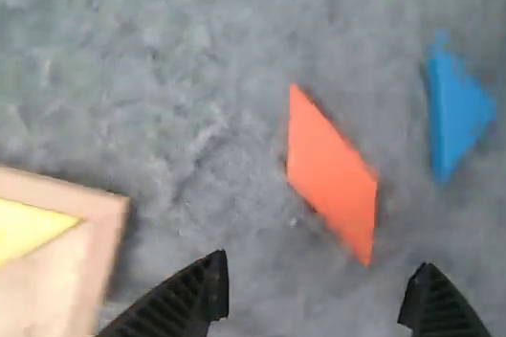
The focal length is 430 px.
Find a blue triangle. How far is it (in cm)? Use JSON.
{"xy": [454, 106], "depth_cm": 17.4}
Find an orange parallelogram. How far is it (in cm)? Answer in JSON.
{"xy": [333, 172], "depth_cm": 17.1}
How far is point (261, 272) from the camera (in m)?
0.181
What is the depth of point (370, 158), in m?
0.177
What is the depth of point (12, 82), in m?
0.162
